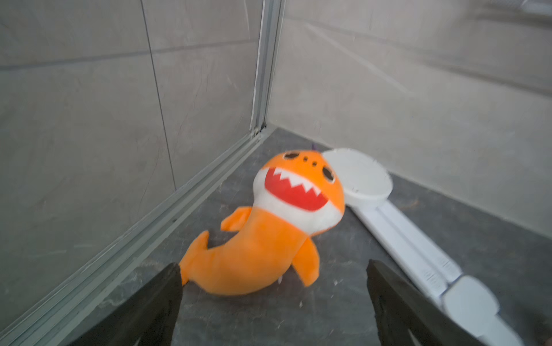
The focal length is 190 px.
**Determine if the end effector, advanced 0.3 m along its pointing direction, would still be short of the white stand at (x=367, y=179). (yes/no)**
no

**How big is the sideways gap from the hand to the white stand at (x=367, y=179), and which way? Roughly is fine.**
15 cm to the right

